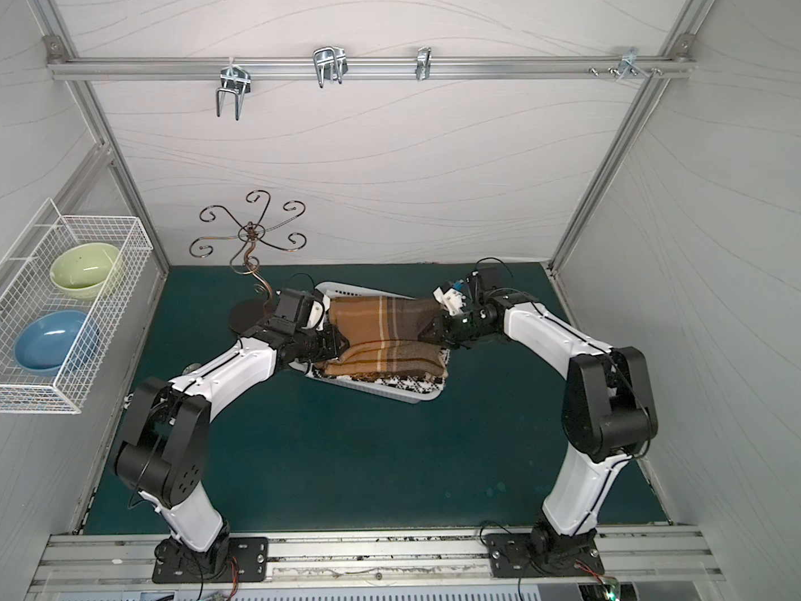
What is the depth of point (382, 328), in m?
0.925
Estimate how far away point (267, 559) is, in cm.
75.8
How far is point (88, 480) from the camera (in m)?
0.890
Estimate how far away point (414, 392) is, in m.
0.861
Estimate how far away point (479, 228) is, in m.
1.173
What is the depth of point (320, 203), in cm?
109.8
